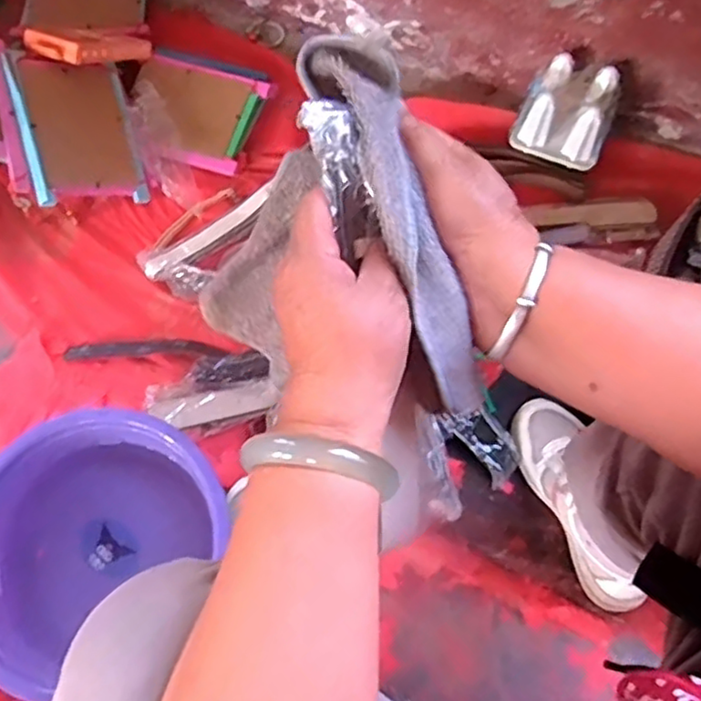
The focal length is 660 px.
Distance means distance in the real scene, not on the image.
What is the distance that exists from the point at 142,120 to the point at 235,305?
661mm

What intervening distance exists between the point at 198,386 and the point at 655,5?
746mm

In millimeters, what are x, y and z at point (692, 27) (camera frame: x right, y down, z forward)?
(427, -403, 823)

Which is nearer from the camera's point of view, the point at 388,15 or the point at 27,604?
the point at 27,604

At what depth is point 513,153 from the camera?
3.134 feet

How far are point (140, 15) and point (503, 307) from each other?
103.4 cm

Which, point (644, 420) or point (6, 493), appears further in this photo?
point (6, 493)

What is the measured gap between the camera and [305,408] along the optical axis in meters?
0.30

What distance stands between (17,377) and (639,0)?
93.8 centimetres

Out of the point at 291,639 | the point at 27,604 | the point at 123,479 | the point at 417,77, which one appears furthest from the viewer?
the point at 417,77

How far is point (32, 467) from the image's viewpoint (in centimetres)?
74.7

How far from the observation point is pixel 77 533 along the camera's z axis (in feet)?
2.52

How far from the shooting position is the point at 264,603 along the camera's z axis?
0.27 m

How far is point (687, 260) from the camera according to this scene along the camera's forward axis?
0.76 metres

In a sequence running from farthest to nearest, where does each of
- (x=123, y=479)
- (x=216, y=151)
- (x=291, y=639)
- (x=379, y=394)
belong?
1. (x=216, y=151)
2. (x=123, y=479)
3. (x=379, y=394)
4. (x=291, y=639)

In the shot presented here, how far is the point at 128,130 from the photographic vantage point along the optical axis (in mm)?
971

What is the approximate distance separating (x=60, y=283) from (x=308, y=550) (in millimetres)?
776

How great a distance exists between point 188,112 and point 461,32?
0.43m

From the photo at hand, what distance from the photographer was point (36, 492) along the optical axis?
751 mm

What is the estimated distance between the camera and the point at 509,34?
0.94 metres

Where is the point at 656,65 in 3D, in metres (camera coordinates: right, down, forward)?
(0.412, -0.385, 0.888)

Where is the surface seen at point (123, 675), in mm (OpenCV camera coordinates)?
(-104, 149, 302)

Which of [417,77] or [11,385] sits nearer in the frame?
[11,385]
